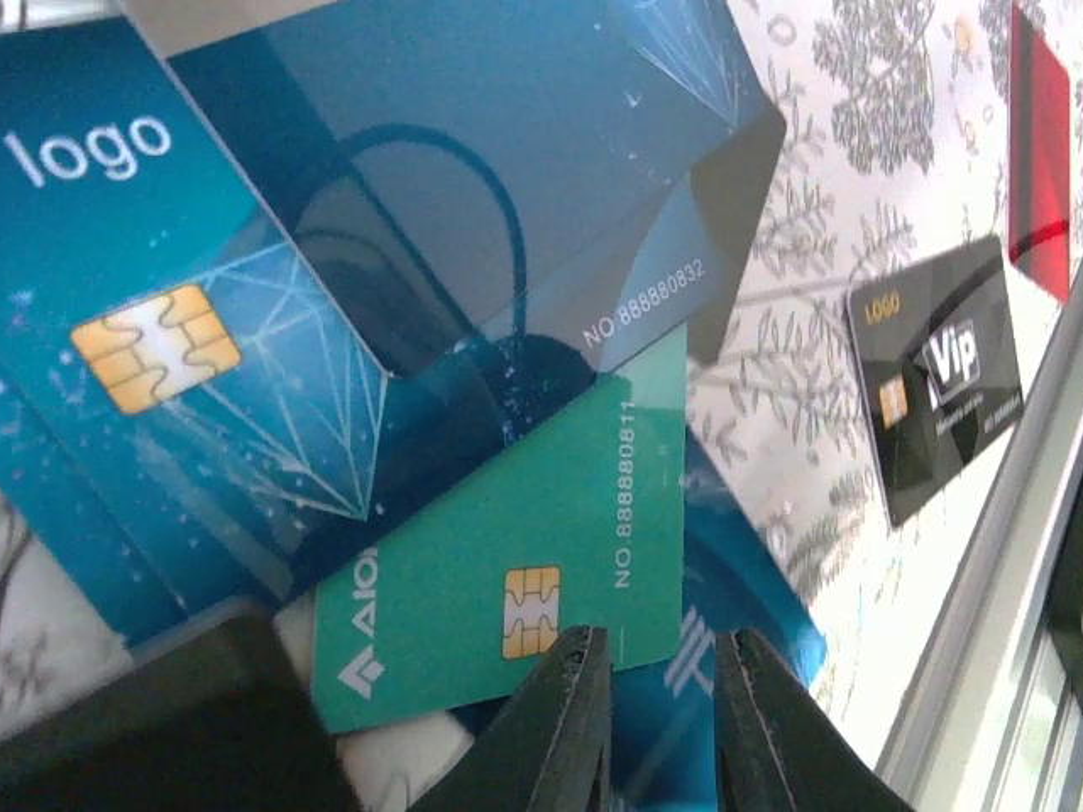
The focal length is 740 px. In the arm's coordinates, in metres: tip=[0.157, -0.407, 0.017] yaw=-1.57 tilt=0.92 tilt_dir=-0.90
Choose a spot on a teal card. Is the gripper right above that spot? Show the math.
Teal card: at (540, 554)
Going straight down, the gripper lands at: (614, 655)
Gap right in the image ≈ -0.013 m
Gap up in the image ≈ 0.015 m
Image right, in the arm's axes = (cos(yaw), sin(yaw)) = (cos(-1.57), sin(-1.57)) = (0.001, -1.000)
Image up, in the arm's axes = (-sin(yaw), cos(yaw)) = (1.000, 0.001)
Move = gap right × image right + gap up × image up = -0.013 × (0.001, -1.000) + 0.015 × (1.000, 0.001) = (0.015, 0.013) m
Target = tip + move = (0.157, -0.407) + (0.015, 0.013) = (0.172, -0.394) m
Distance to move = √(0.015² + 0.013²) = 0.01985 m
Lined up (within 0.02 m)? 0.01985 < 0.02, so yes
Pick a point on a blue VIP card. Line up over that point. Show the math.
Blue VIP card: at (740, 596)
Going straight down, the gripper lands at: (614, 655)
Gap right in the image ≈ 0.027 m
Gap up in the image ≈ 0.005 m
Image right, in the arm's axes = (cos(yaw), sin(yaw)) = (cos(-1.57), sin(-1.57)) = (0.001, -1.000)
Image up, in the arm's axes = (-sin(yaw), cos(yaw)) = (1.000, 0.001)
Move = gap right × image right + gap up × image up = 0.027 × (0.001, -1.000) + 0.005 × (1.000, 0.001) = (0.005, -0.027) m
Target = tip + move = (0.157, -0.407) + (0.005, -0.027) = (0.162, -0.434) m
Distance to move = √(0.005² + (-0.027)²) = 0.027 m
Lined up to begin with (within 0.02 m)? 0.027 ≥ 0.02, so no
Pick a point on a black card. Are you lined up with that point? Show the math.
Black card: at (929, 313)
Going straight down, the gripper lands at: (614, 655)
Gap right in the image ≈ 0.098 m
Gap up in the image ≈ 0.061 m
Image right, in the arm's axes = (cos(yaw), sin(yaw)) = (cos(-1.57), sin(-1.57)) = (0.001, -1.000)
Image up, in the arm's axes = (-sin(yaw), cos(yaw)) = (1.000, 0.001)
Move = gap right × image right + gap up × image up = 0.098 × (0.001, -1.000) + 0.061 × (1.000, 0.001) = (0.061, -0.098) m
Target = tip + move = (0.157, -0.407) + (0.061, -0.098) = (0.218, -0.505) m
Distance to move = √(0.061² + (-0.098)²) = 0.115 m
Lined up (within 0.02 m)? 0.115 ≥ 0.02, so no
